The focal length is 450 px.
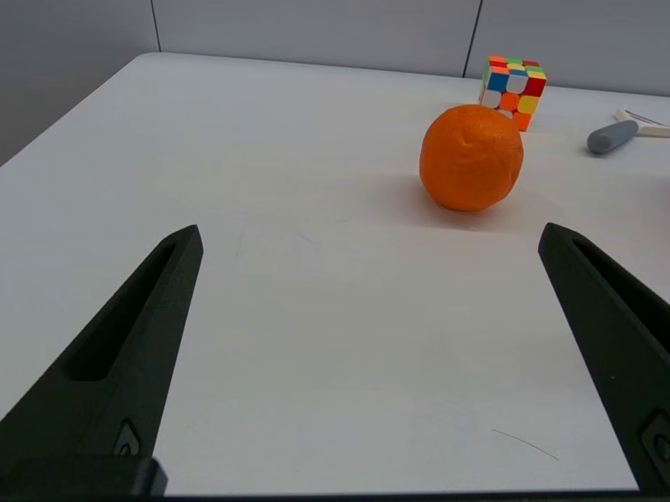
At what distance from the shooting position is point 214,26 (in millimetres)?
577

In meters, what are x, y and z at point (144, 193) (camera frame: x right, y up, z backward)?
(-0.147, 0.044, -0.349)

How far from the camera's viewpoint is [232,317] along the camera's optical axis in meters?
0.258

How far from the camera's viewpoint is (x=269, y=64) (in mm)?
586

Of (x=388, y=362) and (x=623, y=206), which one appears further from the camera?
(x=623, y=206)

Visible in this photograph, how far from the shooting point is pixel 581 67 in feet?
1.891

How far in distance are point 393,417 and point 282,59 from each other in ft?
1.697

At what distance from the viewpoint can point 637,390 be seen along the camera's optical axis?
0.268 feet

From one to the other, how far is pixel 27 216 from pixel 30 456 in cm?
31.8

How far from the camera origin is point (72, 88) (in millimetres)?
640

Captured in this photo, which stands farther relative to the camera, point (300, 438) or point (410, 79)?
point (410, 79)

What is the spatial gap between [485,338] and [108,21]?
602 millimetres

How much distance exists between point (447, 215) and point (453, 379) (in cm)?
15.1

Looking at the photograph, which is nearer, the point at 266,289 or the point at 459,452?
the point at 459,452

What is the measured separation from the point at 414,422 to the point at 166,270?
158 mm

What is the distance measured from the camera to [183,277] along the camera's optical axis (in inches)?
4.19

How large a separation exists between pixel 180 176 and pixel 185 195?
3.0 cm

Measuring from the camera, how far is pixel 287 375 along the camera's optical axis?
0.231 m

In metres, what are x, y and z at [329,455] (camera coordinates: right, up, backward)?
(-0.003, -0.092, -0.200)

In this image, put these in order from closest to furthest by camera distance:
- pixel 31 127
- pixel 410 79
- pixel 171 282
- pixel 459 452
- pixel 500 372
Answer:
1. pixel 171 282
2. pixel 459 452
3. pixel 500 372
4. pixel 410 79
5. pixel 31 127

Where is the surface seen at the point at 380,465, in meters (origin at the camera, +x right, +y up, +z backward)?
(0.020, -0.096, -0.198)

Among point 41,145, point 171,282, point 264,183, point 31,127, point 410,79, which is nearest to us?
point 171,282

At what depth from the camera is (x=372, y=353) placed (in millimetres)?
244
